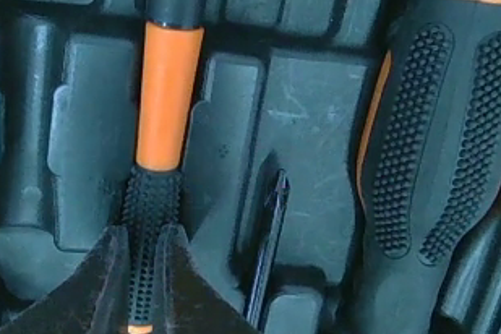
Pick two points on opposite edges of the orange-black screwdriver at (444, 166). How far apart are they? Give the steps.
True size: about 2.6 cm
Edge pixels: (361, 146), (499, 180)
Size in the image = sqrt((499 - 361)^2 + (180 - 146)^2) = 142 px
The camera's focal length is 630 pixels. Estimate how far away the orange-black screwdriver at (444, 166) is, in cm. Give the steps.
Depth = focal length * true size / size in the image = 630 * 2.6 / 142 = 11.5 cm
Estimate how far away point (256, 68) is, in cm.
11.8
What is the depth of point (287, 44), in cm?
12.0
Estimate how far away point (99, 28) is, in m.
0.12
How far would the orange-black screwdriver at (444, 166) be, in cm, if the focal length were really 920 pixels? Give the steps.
Depth = focal length * true size / size in the image = 920 * 2.6 / 142 = 16.8 cm
